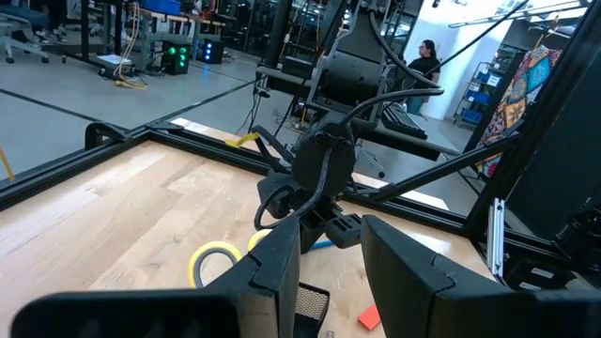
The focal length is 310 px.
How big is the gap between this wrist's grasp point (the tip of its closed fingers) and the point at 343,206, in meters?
0.524

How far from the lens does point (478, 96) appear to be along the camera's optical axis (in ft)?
15.169

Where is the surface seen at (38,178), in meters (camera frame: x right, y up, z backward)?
(-0.363, -0.009, -0.412)

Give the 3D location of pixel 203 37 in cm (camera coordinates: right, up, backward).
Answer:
(-163.5, 221.3, -495.8)

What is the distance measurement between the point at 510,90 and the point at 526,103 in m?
0.324

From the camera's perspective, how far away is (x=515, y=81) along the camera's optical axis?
3.554m

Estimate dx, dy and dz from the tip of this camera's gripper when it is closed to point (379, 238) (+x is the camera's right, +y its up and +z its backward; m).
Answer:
(0.012, 0.000, 0.024)

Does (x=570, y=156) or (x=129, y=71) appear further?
(x=129, y=71)

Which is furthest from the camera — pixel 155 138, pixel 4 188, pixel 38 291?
pixel 155 138

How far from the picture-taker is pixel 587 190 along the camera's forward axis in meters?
2.740

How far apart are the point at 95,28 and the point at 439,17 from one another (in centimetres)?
496.8

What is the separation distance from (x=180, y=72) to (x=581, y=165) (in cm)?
519.0

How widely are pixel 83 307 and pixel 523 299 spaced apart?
5.4cm

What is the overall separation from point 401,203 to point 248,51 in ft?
16.727

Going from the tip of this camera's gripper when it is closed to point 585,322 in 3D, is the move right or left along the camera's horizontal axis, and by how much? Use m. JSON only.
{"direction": "right", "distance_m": 0.024}

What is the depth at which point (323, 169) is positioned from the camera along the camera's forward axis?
0.300 metres

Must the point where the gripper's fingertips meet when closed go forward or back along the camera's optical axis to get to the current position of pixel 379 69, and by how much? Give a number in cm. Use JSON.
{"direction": "forward", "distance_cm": 23.0}

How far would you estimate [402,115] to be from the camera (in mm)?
1321

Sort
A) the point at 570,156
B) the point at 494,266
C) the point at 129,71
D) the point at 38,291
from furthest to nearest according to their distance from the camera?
the point at 129,71 > the point at 570,156 > the point at 494,266 > the point at 38,291

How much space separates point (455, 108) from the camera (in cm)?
484.1

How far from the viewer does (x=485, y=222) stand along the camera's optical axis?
2.056 feet

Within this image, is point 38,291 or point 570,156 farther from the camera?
point 570,156

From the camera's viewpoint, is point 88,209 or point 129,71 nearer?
point 88,209

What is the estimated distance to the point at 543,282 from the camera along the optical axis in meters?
0.654

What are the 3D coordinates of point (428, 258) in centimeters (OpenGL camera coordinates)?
(3.0, -2.1, -7.2)

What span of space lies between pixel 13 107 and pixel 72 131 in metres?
0.565

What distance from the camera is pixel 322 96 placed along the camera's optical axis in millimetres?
343
